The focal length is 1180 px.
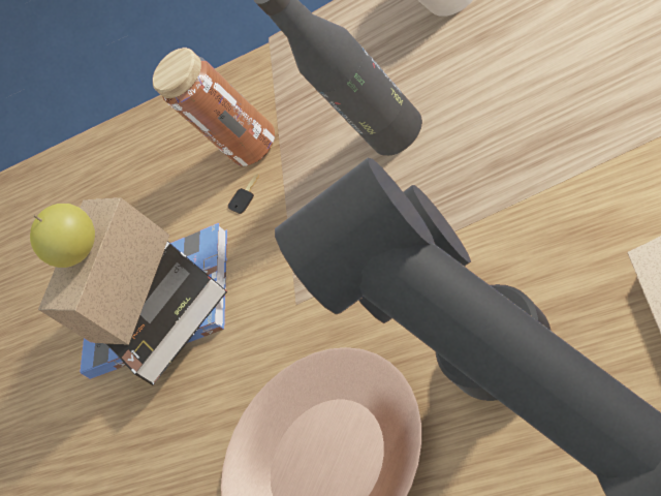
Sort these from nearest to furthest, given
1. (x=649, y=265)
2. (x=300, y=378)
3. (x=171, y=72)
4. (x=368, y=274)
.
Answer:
(x=368, y=274) → (x=649, y=265) → (x=300, y=378) → (x=171, y=72)

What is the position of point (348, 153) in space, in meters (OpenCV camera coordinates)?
(0.019, -0.099, 1.239)

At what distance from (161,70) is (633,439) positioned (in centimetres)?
69.9

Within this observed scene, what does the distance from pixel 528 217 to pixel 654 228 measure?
0.396 feet

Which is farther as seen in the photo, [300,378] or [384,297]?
[300,378]

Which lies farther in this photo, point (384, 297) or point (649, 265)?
point (649, 265)

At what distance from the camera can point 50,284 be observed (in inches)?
47.29

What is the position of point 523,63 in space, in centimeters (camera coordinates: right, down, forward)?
(18.8, -18.0, 116.3)

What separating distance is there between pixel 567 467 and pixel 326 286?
0.943ft

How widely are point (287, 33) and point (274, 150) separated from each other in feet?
0.81

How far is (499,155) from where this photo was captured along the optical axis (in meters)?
1.12

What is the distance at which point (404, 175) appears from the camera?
117.9cm

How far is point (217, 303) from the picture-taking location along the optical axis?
1.21m

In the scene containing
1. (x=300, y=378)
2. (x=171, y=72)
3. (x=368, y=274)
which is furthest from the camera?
(x=171, y=72)

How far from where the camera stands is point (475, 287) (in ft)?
2.47

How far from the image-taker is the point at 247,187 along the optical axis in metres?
1.30

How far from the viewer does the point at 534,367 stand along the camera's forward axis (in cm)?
73.3

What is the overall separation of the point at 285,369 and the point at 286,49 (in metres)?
0.44

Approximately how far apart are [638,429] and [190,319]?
58.6cm

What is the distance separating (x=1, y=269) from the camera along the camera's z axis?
1491mm

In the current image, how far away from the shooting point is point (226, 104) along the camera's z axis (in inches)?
49.17

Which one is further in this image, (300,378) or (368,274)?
(300,378)

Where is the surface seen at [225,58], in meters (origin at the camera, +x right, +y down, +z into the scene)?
(-0.226, -0.409, 2.550)
